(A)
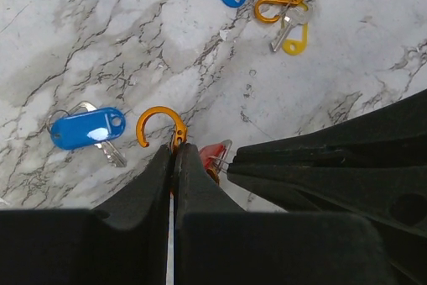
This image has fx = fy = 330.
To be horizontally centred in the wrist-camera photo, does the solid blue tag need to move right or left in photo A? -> right
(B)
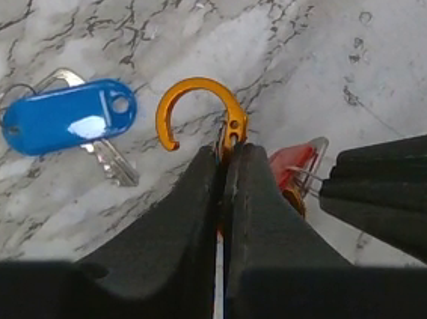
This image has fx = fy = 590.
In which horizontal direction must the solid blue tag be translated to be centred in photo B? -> right
